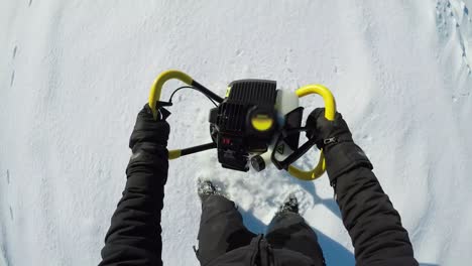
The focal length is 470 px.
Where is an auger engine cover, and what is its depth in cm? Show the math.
Position in the image: (252, 123)
Opposite edges: (218, 159), (282, 92)
Apparent size = √((282 - 218)² + (159 - 92)²) = 93 px
True size ≈ 26.7 cm
Distance = focal length × true size / apparent size = 470 × 26.7 / 93 = 134.9 cm
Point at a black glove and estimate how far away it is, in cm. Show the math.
Position in the image: (335, 144)
Opposite edges: (313, 111), (352, 168)
Apparent size = √((352 - 313)² + (168 - 111)²) = 69 px
True size ≈ 19.1 cm
Distance = focal length × true size / apparent size = 470 × 19.1 / 69 = 130.1 cm
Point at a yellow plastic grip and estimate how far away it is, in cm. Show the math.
Position in the image: (328, 116)
Opposite edges: (308, 180), (322, 85)
Apparent size = √((322 - 308)² + (180 - 85)²) = 96 px
True size ≈ 28.9 cm
Distance = focal length × true size / apparent size = 470 × 28.9 / 96 = 141.5 cm
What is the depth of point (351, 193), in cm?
122.2
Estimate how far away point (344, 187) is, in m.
1.244
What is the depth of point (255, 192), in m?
1.892
